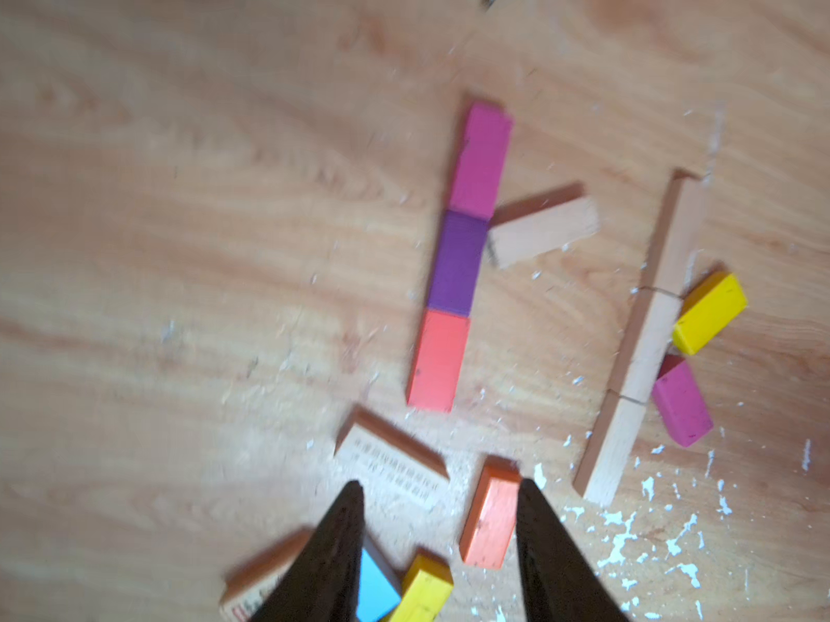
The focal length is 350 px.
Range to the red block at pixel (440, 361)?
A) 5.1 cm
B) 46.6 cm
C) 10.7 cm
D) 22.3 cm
D
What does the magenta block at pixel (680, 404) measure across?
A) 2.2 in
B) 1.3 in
B
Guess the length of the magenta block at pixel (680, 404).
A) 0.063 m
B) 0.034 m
A
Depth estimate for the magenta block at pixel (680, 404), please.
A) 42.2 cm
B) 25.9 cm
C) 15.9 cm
B
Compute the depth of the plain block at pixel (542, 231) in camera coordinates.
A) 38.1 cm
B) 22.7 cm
B
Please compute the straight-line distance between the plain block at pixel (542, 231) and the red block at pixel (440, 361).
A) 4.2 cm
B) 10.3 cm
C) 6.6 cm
B
